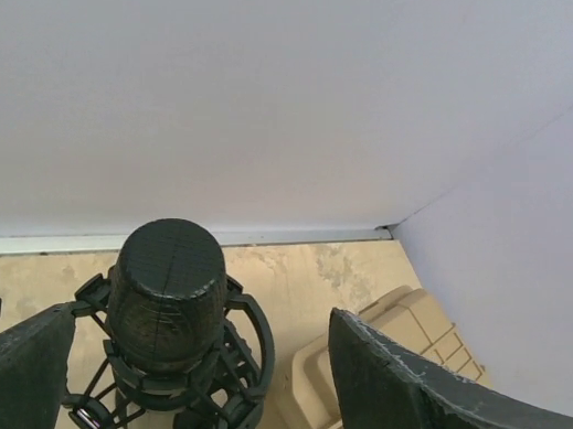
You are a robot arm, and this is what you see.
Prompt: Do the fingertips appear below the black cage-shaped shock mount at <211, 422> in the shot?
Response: no

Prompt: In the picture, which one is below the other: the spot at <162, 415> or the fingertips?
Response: the spot at <162, 415>

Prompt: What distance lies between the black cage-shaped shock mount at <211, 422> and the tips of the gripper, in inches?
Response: 3.1 inches

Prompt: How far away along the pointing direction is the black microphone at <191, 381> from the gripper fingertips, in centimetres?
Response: 0.6 centimetres

